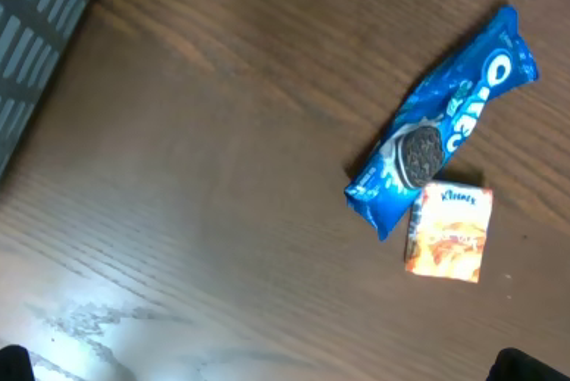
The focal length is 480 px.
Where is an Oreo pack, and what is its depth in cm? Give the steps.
Location: (445, 103)
Edges: (355, 209), (520, 35)
Size in pixels = √((520 - 355)² + (209 - 35)²) = 240 px
True size ≈ 17.9 cm
Depth = focal length × true size / size in pixels = 480 × 17.9 / 240 = 35.8 cm
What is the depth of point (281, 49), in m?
0.361
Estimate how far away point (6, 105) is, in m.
0.272
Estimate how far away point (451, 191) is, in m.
0.357
